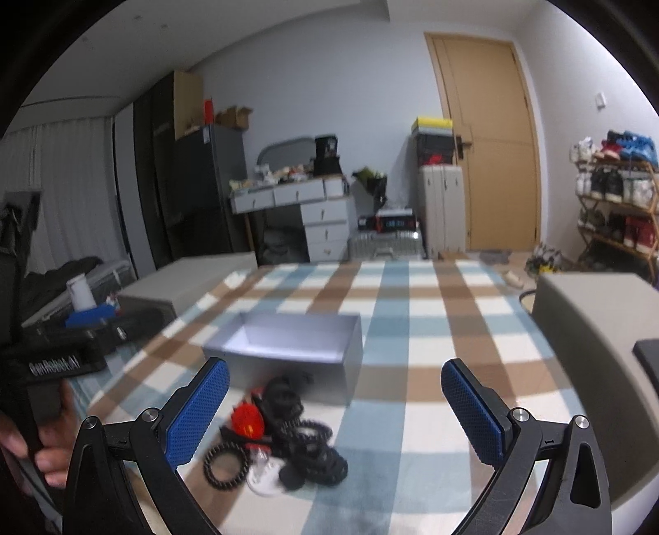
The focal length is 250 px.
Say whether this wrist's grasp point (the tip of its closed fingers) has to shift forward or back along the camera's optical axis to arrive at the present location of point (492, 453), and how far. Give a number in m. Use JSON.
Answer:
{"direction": "back", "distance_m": 0.073}

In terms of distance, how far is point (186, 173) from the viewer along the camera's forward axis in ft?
6.009

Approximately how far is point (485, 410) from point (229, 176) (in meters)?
2.342

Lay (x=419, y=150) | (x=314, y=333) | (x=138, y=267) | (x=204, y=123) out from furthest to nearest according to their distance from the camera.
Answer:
(x=138, y=267) > (x=204, y=123) > (x=419, y=150) > (x=314, y=333)

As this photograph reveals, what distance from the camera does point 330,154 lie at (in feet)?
5.366

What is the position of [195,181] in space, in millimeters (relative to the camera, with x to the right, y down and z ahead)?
(-1248, -924, 1841)

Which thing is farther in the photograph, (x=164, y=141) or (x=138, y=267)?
(x=138, y=267)

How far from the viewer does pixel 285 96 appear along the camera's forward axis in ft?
6.011

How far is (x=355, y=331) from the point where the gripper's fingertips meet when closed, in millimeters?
151

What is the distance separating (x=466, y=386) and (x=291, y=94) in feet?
8.313

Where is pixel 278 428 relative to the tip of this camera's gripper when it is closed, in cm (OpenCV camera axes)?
(-5.6, 9.5, 7.5)

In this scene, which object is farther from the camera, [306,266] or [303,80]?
[303,80]

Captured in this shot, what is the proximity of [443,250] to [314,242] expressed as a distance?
0.934 meters

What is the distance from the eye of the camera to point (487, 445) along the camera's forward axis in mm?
61

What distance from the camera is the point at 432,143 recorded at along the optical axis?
57.25 inches

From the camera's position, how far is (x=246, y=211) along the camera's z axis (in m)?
1.882

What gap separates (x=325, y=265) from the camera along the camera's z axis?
0.725m

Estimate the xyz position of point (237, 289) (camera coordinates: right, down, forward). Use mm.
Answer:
(-259, 9, 628)

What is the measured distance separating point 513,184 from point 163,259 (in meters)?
3.610

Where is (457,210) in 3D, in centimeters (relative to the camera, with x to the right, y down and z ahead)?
(79.7, -50.3, 149.9)

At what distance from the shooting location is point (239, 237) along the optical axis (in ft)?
6.874

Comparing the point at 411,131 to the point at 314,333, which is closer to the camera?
the point at 314,333

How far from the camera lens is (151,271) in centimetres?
246.6

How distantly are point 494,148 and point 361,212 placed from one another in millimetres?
1343

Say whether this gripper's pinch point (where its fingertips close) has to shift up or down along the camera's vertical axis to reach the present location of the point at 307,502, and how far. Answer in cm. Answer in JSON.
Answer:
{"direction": "down", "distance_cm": 13.9}

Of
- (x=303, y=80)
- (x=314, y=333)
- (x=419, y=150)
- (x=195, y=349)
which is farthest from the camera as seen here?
(x=303, y=80)

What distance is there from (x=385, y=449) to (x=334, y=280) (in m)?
0.445
